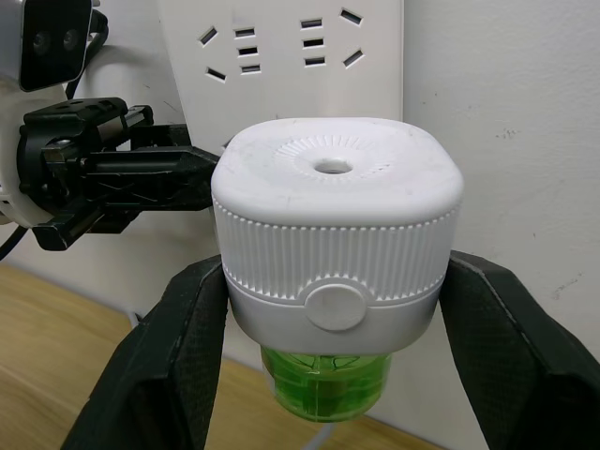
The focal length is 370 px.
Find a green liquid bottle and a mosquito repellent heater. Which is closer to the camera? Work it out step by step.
Green liquid bottle: at (329, 384), depth ≈ 10.1 cm
Mosquito repellent heater: at (337, 226), depth ≈ 7.2 cm
Compare the depths: 7.2 < 10.1
Closer to the camera: mosquito repellent heater
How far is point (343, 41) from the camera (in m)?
0.140
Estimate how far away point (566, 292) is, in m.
0.189
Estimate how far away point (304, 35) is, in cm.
13.9
